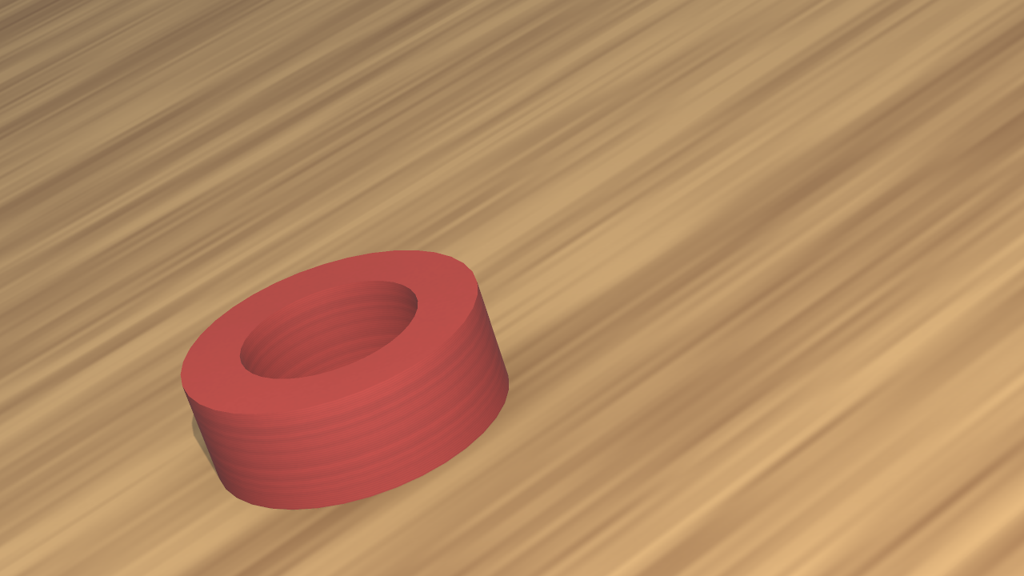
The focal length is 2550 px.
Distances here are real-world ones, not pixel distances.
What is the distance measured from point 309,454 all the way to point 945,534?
109 mm

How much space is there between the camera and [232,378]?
43.0 centimetres

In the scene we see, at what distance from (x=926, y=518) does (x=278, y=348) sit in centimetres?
13.2

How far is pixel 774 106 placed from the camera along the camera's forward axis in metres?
0.51

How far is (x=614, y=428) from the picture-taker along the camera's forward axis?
41.8cm

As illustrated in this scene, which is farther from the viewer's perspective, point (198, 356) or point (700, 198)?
point (700, 198)

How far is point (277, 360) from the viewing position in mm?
450

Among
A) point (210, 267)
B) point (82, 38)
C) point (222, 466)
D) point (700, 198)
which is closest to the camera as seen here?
point (222, 466)

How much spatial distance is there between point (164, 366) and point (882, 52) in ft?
0.52

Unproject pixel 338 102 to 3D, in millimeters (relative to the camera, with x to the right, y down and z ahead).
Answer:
(-40, -43, 585)

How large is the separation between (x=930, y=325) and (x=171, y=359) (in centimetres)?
15.2

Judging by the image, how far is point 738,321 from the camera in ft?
1.44

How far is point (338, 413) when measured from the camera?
41.4 centimetres

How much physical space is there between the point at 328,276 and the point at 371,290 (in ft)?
0.03

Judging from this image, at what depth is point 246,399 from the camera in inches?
16.62

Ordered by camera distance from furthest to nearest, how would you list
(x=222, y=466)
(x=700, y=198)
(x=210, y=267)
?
(x=210, y=267) → (x=700, y=198) → (x=222, y=466)

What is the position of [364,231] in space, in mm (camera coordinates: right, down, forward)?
(-30, -11, 516)

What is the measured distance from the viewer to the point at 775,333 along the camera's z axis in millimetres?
430

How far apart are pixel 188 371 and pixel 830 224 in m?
0.12

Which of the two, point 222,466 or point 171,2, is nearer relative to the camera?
point 222,466

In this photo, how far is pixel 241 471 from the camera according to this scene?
42.7 centimetres

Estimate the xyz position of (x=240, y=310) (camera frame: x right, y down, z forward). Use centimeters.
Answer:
(-4.8, 0.4, 45.3)

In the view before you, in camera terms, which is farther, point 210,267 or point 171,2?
point 171,2
